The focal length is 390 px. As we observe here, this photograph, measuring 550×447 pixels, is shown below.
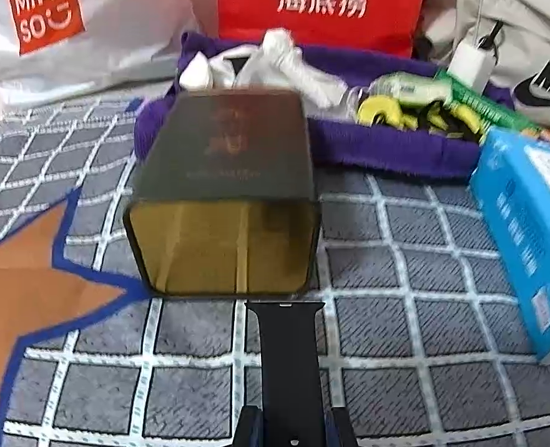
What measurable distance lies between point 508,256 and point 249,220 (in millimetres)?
165

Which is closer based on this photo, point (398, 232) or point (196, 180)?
point (196, 180)

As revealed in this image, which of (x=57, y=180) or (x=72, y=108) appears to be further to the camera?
(x=72, y=108)

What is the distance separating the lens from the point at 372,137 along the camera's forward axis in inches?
9.89

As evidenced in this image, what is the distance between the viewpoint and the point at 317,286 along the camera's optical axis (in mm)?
192

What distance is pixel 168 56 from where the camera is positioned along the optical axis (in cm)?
38.2

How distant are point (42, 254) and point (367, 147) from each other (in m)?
0.218

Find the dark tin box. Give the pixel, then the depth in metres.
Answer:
(225,199), 0.146 metres

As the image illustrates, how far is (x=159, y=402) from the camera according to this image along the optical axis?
0.141m

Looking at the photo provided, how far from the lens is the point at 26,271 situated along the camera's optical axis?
0.193 metres

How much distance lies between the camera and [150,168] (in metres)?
0.162

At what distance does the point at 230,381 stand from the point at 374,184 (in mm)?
170

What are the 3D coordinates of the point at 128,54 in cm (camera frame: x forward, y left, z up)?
(35.9, 15.1, 18.6)

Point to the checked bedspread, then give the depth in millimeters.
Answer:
[424, 287], 195 millimeters

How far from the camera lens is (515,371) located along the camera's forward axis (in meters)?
0.156

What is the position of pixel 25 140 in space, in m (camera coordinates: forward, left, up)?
(0.313, 0.238, 0.096)

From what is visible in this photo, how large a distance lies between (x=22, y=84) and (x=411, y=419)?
492mm

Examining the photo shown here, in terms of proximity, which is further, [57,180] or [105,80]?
[105,80]

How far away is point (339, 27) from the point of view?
1.309 feet
